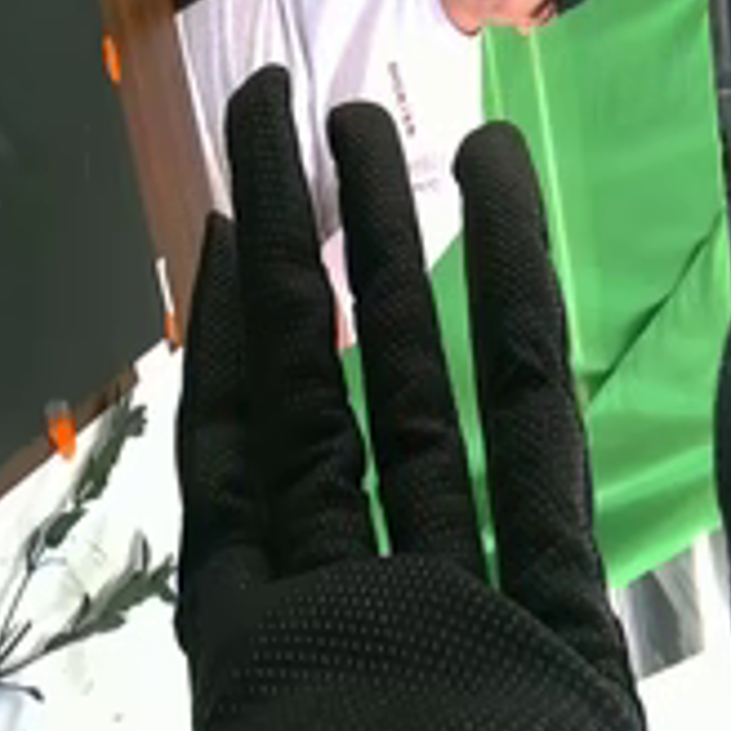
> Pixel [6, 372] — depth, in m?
0.239
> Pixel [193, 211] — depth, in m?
0.462
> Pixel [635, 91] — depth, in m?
1.479
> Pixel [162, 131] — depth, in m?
0.428
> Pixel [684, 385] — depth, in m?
1.500
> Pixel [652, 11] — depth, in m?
1.461
